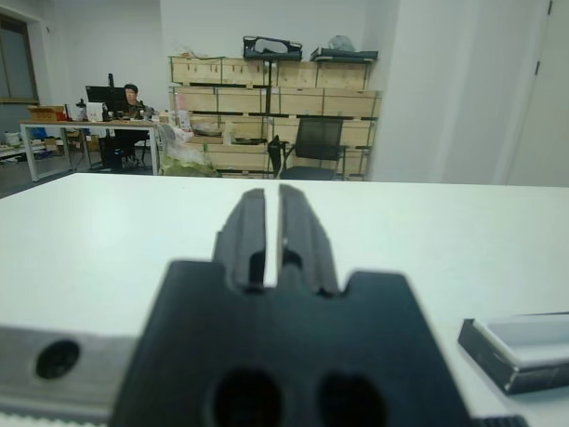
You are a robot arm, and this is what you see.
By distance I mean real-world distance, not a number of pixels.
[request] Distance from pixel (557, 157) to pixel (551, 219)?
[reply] 8.5 feet
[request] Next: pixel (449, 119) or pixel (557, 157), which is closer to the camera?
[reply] pixel (557, 157)
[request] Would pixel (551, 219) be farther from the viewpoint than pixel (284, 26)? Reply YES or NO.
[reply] NO
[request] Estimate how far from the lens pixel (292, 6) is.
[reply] 11.1 feet
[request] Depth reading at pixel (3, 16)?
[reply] 11.6 feet
